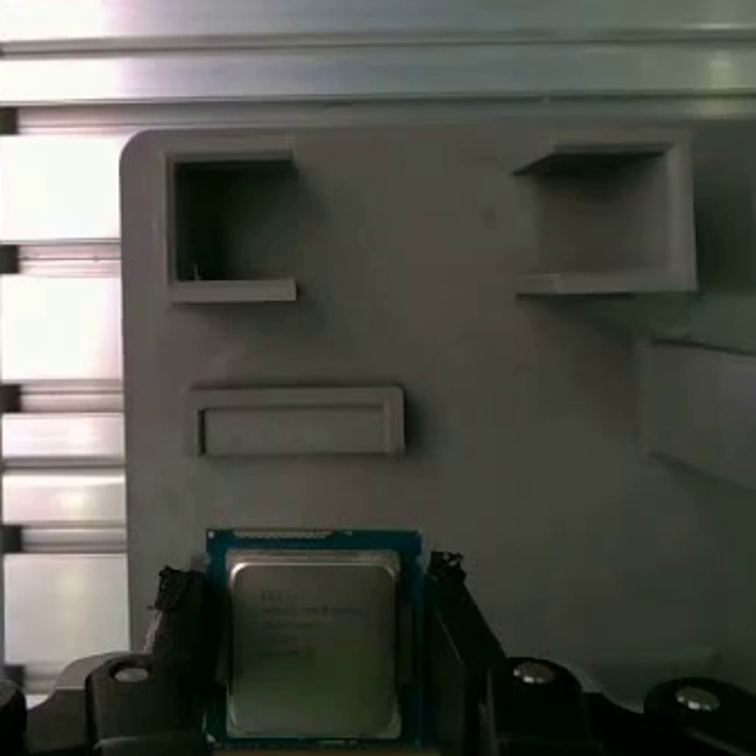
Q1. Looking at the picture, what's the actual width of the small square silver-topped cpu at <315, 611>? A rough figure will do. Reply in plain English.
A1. The small square silver-topped cpu at <315, 611>: about 0.03 meters.

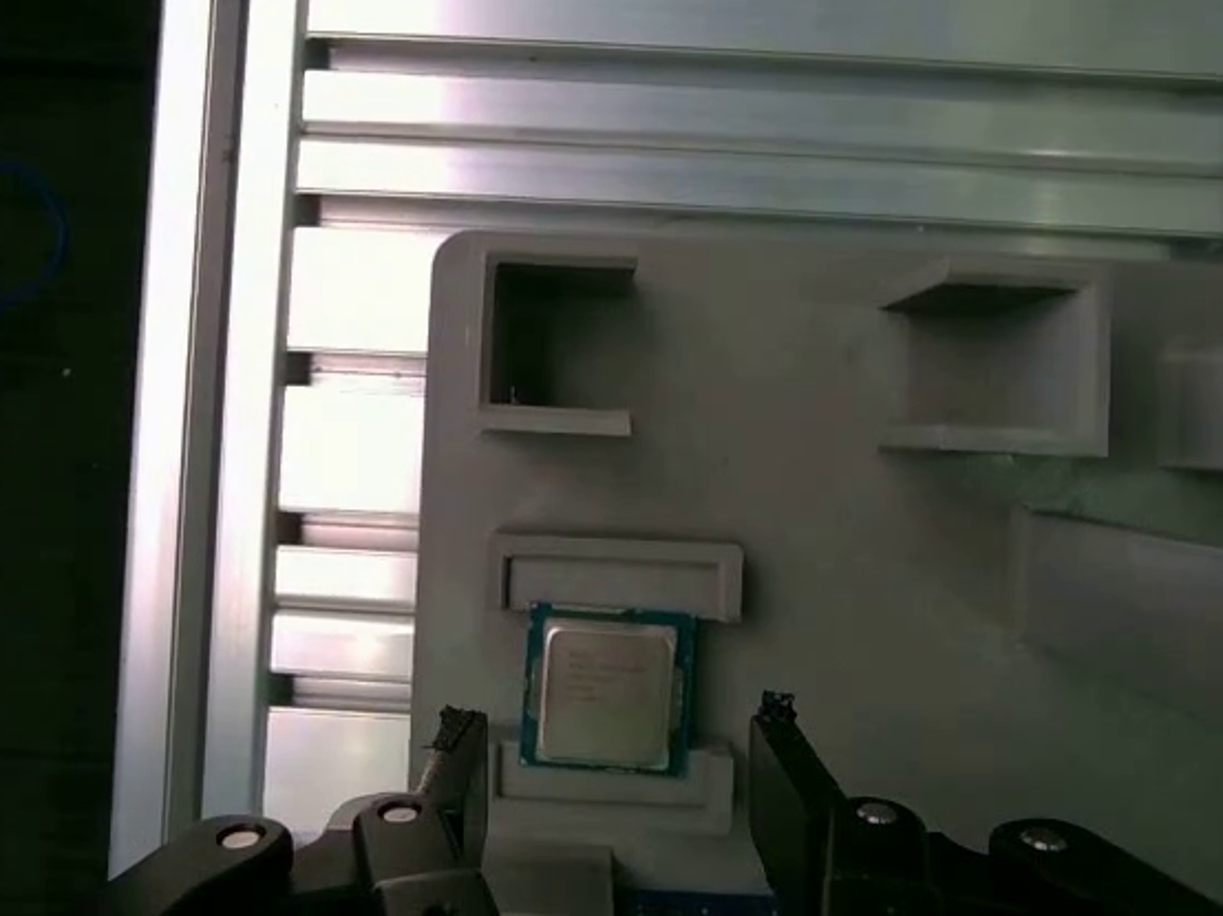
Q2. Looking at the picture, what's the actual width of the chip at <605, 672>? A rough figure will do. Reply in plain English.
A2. The chip at <605, 672>: about 0.04 meters.

